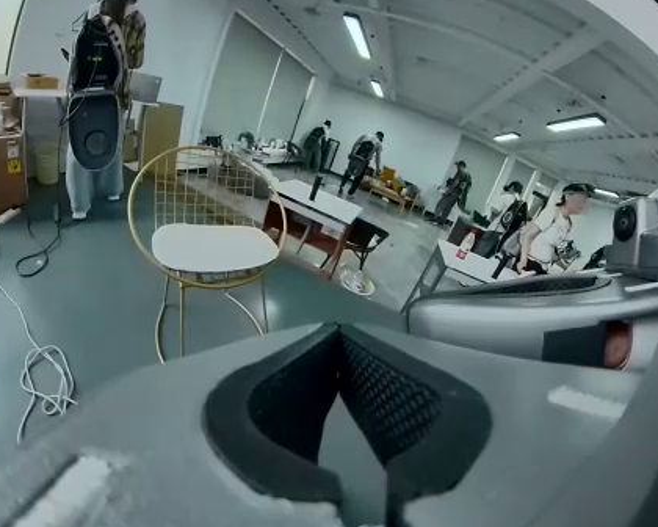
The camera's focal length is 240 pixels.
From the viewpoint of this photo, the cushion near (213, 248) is 71.4 cm away.
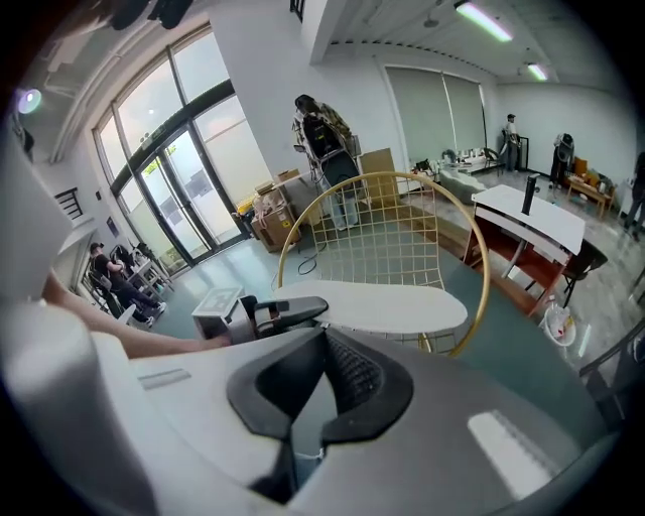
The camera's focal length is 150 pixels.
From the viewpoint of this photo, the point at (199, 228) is 241.5 cm away.
